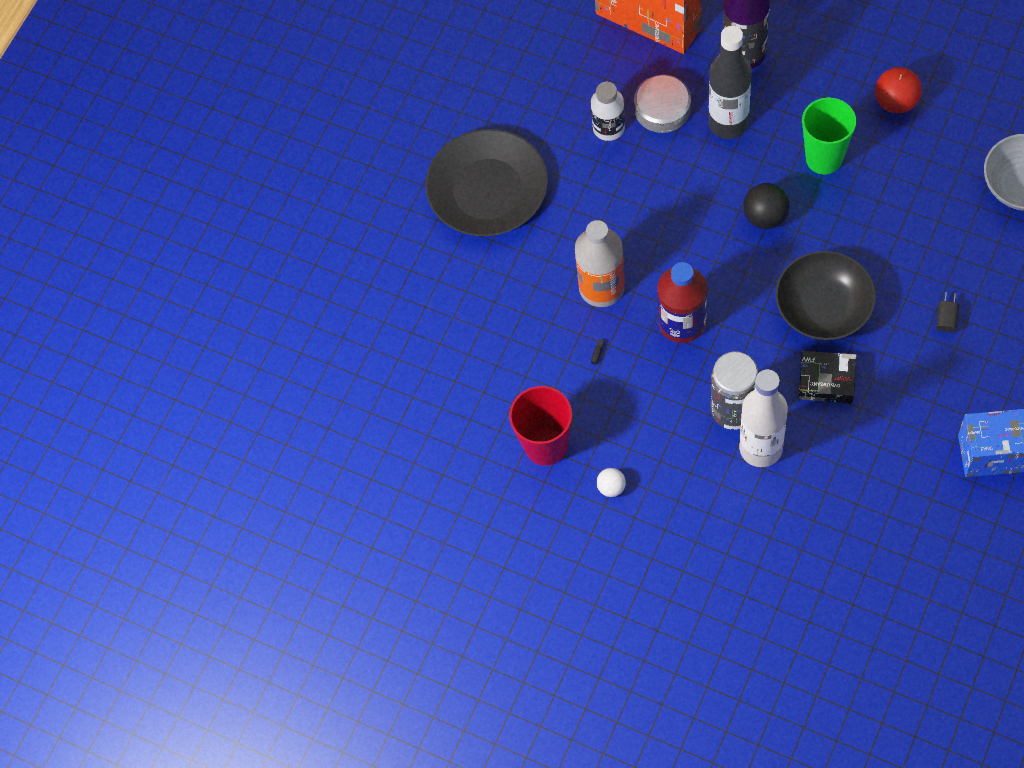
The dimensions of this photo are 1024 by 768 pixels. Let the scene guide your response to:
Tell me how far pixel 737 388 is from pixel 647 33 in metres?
0.669

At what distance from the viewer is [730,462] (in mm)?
2726

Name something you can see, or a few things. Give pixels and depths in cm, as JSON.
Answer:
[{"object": "can", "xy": [662, 103], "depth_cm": 292.6}]

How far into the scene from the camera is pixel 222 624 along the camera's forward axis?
8.829 ft

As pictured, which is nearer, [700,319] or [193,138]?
[700,319]

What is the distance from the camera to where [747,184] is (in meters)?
2.900

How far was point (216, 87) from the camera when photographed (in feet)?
9.984

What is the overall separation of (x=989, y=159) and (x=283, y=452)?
43.37 inches

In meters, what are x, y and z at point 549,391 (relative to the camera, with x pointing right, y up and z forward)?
(0.051, -0.010, 2.675)

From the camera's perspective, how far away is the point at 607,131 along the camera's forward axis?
2.924 m

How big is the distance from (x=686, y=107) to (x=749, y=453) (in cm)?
56.1

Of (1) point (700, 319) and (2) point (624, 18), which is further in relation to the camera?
(2) point (624, 18)

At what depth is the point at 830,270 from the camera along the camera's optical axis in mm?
2817

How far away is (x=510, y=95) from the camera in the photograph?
299.4cm

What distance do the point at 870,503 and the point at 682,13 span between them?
78.0 cm

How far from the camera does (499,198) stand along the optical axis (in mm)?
2919

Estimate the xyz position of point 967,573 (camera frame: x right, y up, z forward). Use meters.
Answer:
(0.611, -0.254, 2.635)

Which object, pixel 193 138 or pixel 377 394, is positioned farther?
pixel 193 138
